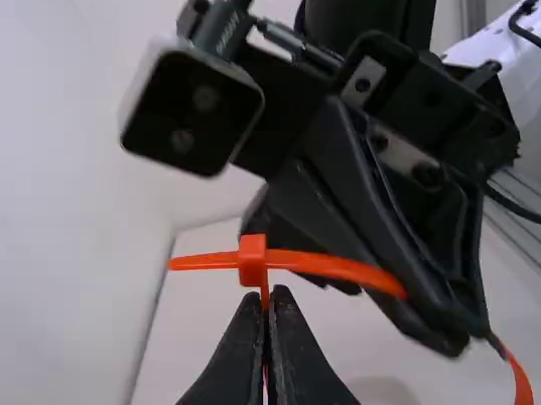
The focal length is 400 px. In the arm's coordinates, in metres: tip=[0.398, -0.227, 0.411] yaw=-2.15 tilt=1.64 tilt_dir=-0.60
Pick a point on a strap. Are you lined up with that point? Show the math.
Strap: at (337, 270)
Spot straight below the gripper: (267, 309)
Error right in the picture ≈ 0.019 m
Error up in the picture ≈ 0.000 m
Picture right, in the arm's axes = (cos(yaw), sin(yaw)) = (cos(-2.15), sin(-2.15)) = (-0.547, -0.837)
Picture up, in the arm's axes = (-sin(yaw), cos(yaw)) = (0.837, -0.547)
Move = error right × picture right + error up × picture up = 0.019 × (-0.547, -0.837) + 0.000 × (0.837, -0.547) = (-0.010, -0.016) m
Goal = tip + move = (0.398, -0.227) + (-0.010, -0.016) = (0.388, -0.243) m
Distance to move = √((-0.010)² + (-0.016)²) = 0.019 m
Lined up (within 0.02 m)? 0.019 < 0.02, so yes
